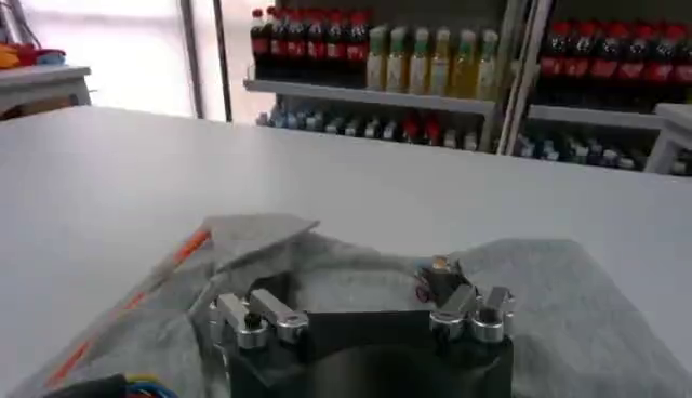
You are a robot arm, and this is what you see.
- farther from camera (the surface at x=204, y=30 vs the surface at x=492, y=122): The surface at x=204, y=30.
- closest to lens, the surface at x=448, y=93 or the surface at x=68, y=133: The surface at x=68, y=133.
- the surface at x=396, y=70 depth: 119.4 cm.
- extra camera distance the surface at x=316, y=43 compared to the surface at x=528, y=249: 93.7 cm.
